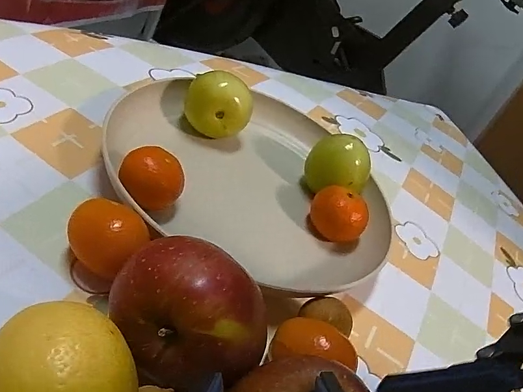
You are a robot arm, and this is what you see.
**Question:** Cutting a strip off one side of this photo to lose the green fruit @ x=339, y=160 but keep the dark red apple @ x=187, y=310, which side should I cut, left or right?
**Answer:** right

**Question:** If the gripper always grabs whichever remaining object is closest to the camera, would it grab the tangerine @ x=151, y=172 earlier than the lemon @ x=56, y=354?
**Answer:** no

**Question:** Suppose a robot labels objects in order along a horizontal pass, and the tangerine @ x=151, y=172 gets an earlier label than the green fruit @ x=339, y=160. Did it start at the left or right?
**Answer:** left

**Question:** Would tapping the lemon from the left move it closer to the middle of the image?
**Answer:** yes

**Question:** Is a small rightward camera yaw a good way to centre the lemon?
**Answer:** no

